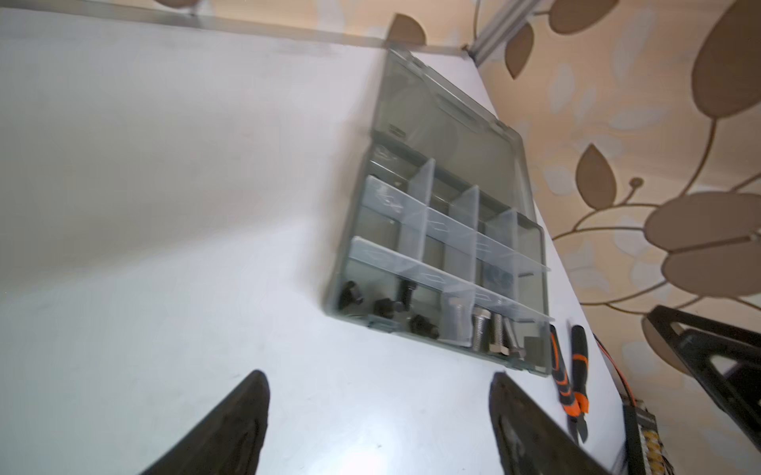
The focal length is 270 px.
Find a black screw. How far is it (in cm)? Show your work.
Position in the image: (421, 327)
Edge pixels: (410, 321), (438, 330)
Size in the image = √((438 − 410)² + (330 − 321)²) = 29 px
Real size ≈ 3.4 cm
Depth = focal length × real size ÷ size in the image = 270 × 3.4 ÷ 29 = 31.7 cm
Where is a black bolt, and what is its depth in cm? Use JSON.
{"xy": [408, 285], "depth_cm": 31.6}
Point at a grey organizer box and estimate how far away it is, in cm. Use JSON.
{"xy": [442, 230], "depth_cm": 34.3}
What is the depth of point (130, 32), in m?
0.255
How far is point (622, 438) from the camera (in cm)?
44.1
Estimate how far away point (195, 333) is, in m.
0.219
